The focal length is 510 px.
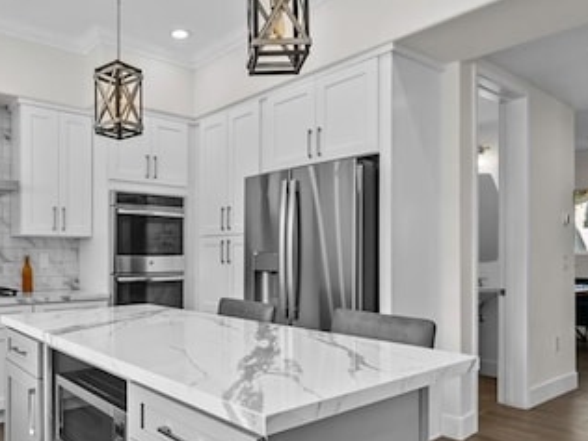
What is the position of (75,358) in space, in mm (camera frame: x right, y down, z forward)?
(-815, 512, 1758)

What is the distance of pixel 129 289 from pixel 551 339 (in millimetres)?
3608

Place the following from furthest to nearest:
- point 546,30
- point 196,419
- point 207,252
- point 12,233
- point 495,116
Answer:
point 495,116, point 207,252, point 12,233, point 546,30, point 196,419

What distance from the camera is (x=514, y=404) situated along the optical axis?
14.6ft

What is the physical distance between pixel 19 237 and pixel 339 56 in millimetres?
2781

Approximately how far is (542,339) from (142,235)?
3.43 metres

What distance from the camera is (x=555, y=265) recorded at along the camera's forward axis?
4.98 m

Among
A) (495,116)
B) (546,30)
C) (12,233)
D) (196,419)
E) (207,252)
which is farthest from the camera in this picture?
(495,116)

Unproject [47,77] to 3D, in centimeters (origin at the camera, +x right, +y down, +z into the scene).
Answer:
(-198, -115, 389)

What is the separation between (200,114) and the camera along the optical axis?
462 centimetres

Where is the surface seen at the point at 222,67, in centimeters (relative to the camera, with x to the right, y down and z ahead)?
(-64, -127, 440)

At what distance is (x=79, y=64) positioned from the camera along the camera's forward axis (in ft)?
13.5

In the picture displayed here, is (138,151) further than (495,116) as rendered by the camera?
No

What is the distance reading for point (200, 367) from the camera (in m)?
1.37

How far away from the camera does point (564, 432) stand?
12.7 ft

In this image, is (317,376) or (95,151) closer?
(317,376)

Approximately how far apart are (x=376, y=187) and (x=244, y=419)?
7.94 feet

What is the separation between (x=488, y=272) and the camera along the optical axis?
5301mm

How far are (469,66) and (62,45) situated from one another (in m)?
3.01

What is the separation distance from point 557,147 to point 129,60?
3.80 meters

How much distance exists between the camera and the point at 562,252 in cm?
512

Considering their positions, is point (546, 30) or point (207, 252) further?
point (207, 252)

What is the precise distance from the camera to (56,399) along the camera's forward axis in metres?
1.89
